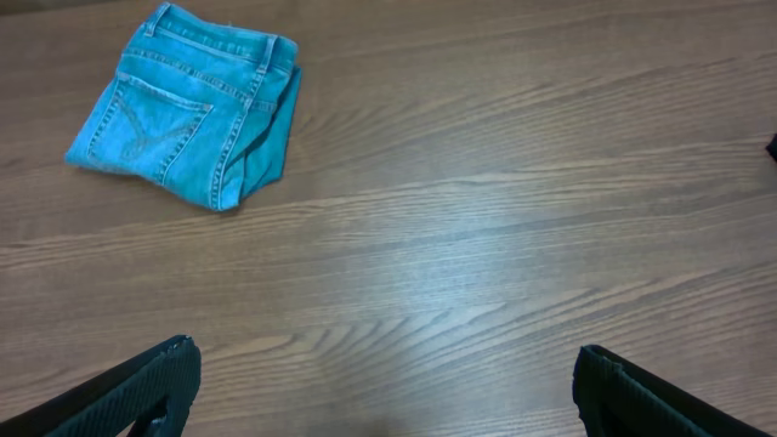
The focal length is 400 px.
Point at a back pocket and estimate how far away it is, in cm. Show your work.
Position in the image: (149, 123)
Edges: (132, 173), (163, 90)
Size in pixels = √((163 − 132)² + (173 − 90)²) = 89 px
True size ≈ 11.0 cm
Distance = focal length × true size / size in pixels = 400 × 11.0 / 89 = 49.4 cm
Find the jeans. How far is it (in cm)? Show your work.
Position in the image: (187, 126)
Edges: (112, 79), (286, 136)
Size in pixels = √((286 − 112)² + (136 − 79)²) = 183 px
True size ≈ 23.1 cm
Distance = focal length × true size / size in pixels = 400 × 23.1 / 183 = 50.5 cm
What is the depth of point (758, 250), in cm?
47.4
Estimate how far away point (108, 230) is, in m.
0.501
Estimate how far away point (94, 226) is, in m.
0.503
